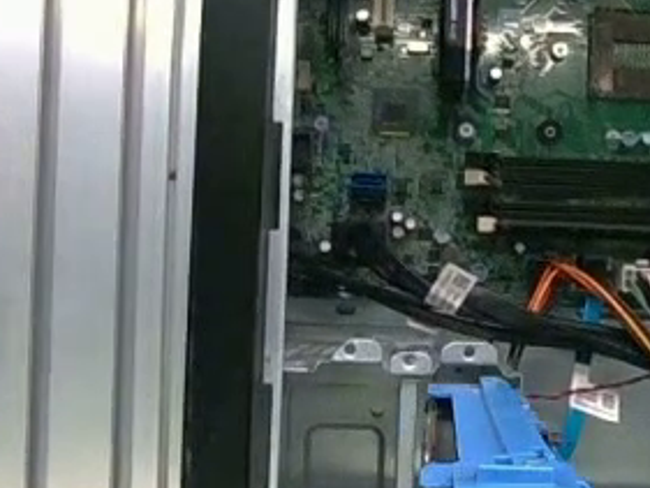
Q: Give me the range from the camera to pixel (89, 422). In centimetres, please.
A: 44.8 cm
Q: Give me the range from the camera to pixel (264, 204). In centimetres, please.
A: 26.9 cm
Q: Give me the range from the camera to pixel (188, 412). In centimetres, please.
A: 26.5 cm
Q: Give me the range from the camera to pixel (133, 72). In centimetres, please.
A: 45.6 cm
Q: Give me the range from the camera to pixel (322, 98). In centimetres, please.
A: 42.4 cm
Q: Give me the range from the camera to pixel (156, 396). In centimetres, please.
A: 44.6 cm
